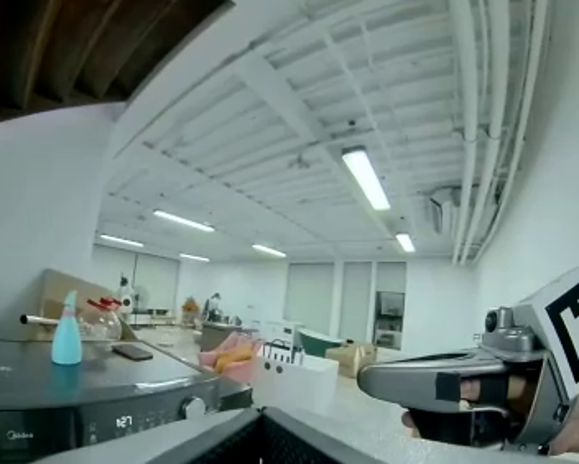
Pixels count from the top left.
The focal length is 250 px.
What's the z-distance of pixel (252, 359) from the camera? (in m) 2.89 metres
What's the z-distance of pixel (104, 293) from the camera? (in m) 1.53 metres
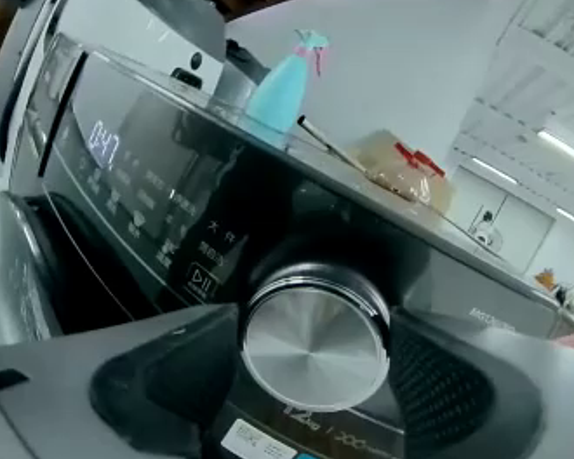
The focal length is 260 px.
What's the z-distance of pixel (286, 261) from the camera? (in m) 0.11 metres
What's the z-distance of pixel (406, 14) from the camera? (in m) 1.19 metres
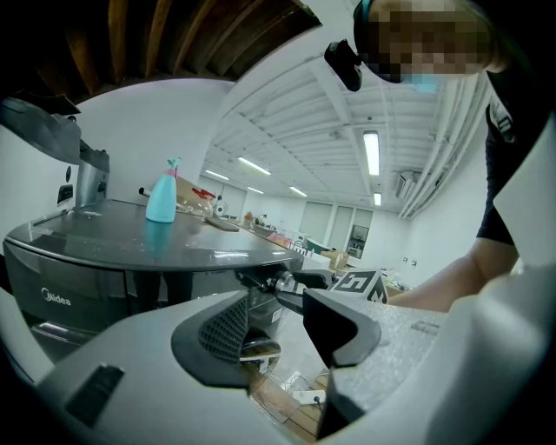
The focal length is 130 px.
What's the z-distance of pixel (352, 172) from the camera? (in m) 3.06 metres
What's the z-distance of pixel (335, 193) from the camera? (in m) 4.70 metres
